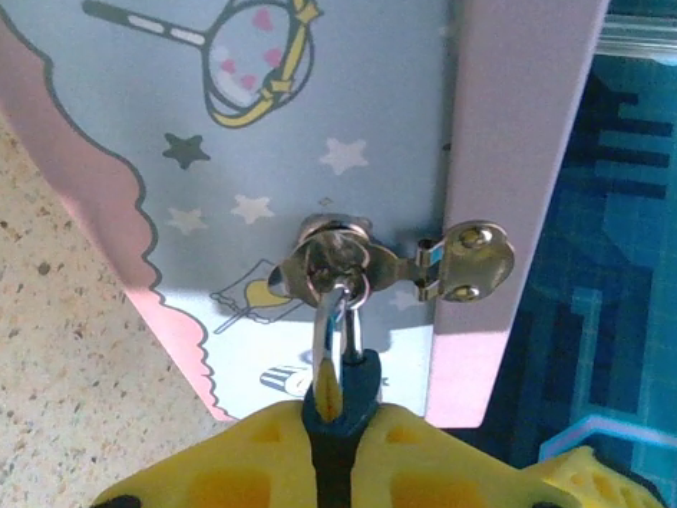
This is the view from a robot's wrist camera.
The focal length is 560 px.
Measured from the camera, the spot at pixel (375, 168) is 79 millimetres away.
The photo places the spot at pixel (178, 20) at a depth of 63 millimetres.
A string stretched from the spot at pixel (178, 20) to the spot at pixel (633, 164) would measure 762 millimetres.
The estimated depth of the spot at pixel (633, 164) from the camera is 710 millimetres.
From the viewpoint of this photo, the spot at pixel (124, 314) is 168 millimetres away.
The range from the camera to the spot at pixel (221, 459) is 73 millimetres.
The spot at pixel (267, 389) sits 144 millimetres from the camera.
